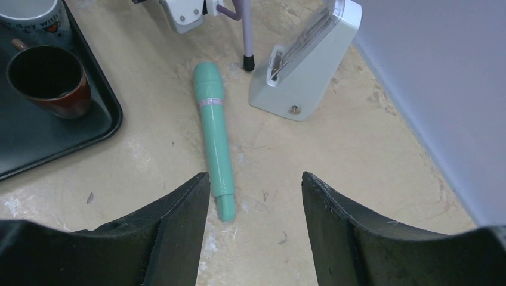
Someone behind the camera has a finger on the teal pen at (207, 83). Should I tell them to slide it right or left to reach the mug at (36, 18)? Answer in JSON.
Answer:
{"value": "left"}
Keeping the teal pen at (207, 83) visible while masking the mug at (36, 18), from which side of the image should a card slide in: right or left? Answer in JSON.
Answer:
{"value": "left"}
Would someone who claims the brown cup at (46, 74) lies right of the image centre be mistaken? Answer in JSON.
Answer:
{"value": "yes"}
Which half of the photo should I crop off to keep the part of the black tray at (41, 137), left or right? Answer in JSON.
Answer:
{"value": "right"}
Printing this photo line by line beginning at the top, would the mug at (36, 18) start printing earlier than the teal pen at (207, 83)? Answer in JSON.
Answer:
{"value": "yes"}
